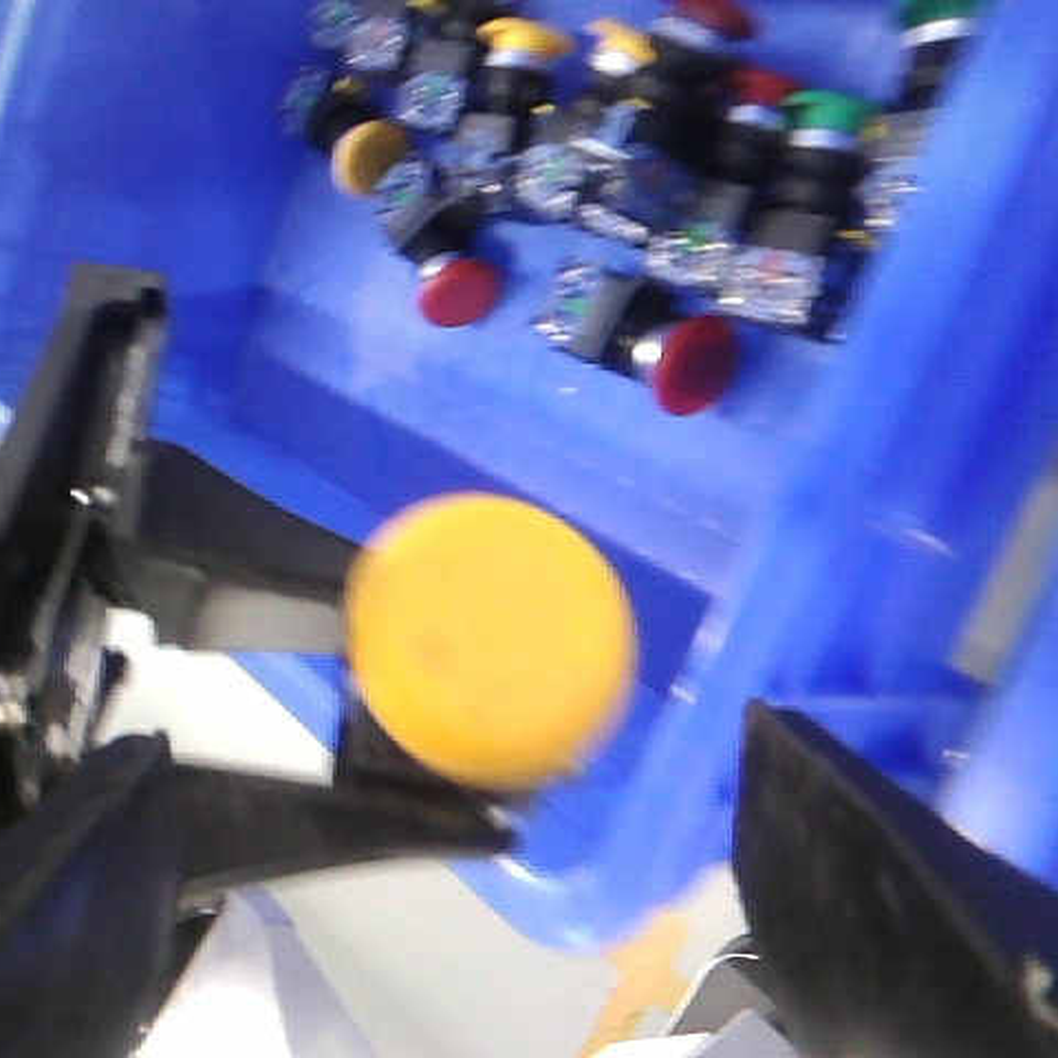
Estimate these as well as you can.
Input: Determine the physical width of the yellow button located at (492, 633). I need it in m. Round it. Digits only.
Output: 0.04
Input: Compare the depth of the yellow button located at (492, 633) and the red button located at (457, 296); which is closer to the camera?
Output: yellow button
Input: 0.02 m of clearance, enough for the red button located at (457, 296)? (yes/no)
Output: No.
